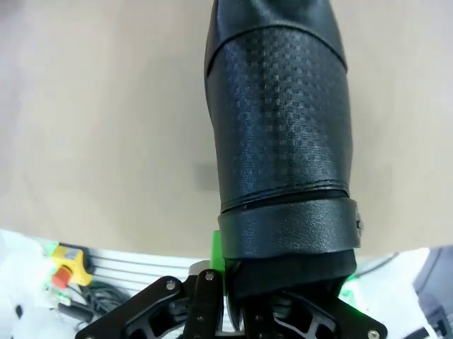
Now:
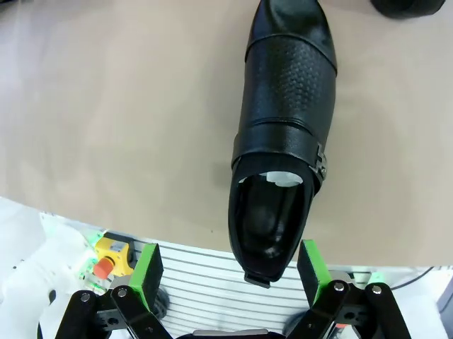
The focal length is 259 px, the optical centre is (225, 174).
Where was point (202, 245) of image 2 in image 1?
[139, 250]
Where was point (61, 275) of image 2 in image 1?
[25, 289]
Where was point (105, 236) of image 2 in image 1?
[59, 244]
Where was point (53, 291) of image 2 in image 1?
[19, 306]
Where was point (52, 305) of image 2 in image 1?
[22, 319]
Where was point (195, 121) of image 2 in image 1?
[106, 119]
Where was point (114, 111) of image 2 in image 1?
[33, 119]
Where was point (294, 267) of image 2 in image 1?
hidden
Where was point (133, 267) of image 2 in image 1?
[91, 273]
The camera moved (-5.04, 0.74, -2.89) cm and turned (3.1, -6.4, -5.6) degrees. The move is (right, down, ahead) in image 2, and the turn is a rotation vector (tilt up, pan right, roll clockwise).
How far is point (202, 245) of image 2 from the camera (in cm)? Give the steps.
Same point in image 1: (139, 250)
Lens distortion: too large to triangulate
Depth by eye ≈ 32.8 cm
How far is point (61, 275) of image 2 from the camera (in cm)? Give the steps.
Same point in image 1: (25, 289)
Lens distortion: too large to triangulate
Depth by eye ≈ 46.1 cm
